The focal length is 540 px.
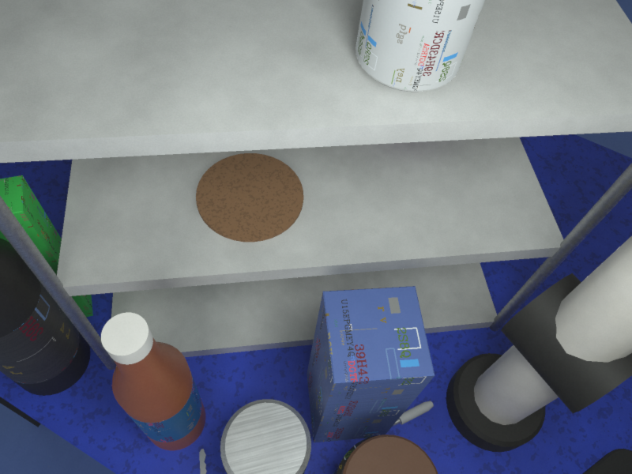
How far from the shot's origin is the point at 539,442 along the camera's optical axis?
1.849 ft

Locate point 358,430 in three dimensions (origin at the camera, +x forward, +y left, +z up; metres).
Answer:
(0.518, -0.041, -0.186)

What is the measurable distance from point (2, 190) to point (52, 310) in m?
0.111

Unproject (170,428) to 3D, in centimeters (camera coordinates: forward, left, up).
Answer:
(46.1, 12.5, -16.4)

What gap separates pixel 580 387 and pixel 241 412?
26.2 centimetres

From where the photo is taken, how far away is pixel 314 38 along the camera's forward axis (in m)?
0.346

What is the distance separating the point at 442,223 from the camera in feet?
1.574

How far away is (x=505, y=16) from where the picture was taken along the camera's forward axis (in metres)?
0.374

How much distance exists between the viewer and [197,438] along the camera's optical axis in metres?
0.538

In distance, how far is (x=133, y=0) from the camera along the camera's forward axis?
35.3 cm

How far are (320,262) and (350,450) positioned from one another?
6.07 inches

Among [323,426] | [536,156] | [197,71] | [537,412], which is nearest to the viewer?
[197,71]

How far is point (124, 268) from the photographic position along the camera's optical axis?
43.3 centimetres

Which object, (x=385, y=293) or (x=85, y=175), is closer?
(x=385, y=293)

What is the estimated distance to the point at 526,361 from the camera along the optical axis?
0.439m

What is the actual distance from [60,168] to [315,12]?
481 millimetres

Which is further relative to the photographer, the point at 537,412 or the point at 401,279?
the point at 401,279
